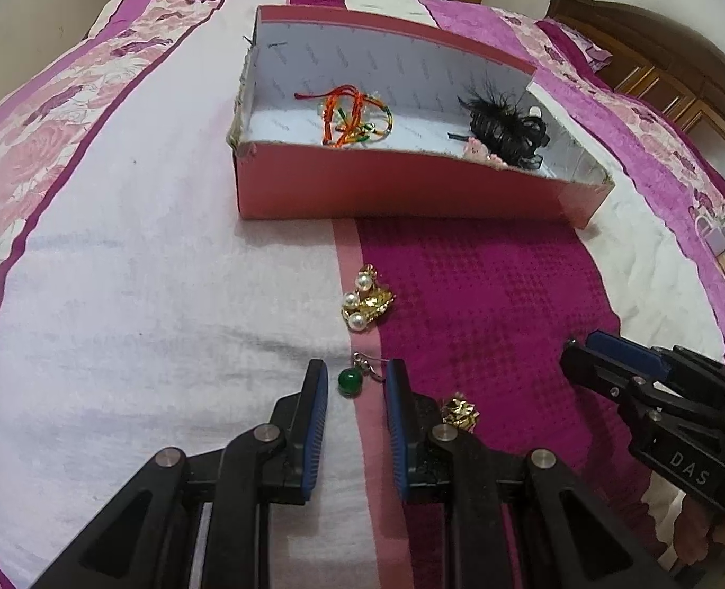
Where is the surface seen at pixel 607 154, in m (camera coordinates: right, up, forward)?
(0.389, 0.218, 0.369)

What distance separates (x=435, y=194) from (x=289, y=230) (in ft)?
0.255

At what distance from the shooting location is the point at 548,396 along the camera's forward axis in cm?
13.3

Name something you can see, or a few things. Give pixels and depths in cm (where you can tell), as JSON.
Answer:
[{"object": "wooden headboard", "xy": [677, 60]}, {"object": "red box", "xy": [402, 197], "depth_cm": 16.2}, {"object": "gold-and-pearl earring", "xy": [367, 301], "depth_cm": 14.0}, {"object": "orange cord bracelet", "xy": [353, 114]}, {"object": "green bead earring", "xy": [350, 381], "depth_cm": 11.9}]

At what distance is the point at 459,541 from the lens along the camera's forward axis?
4.5 centimetres

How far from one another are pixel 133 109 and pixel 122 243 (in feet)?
0.570

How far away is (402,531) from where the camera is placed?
3.72 inches

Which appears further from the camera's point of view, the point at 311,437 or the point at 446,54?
the point at 446,54

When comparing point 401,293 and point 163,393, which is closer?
point 163,393

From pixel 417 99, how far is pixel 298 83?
0.114m

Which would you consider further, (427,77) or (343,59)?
(427,77)

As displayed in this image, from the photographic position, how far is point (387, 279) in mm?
151

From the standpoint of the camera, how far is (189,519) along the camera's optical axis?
0.056 meters

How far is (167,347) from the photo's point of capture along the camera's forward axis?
0.110m

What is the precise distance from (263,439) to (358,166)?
0.117 m

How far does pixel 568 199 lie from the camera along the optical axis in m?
0.185

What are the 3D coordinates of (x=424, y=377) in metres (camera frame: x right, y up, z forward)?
(0.025, -0.034, 0.128)

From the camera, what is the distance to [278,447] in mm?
74
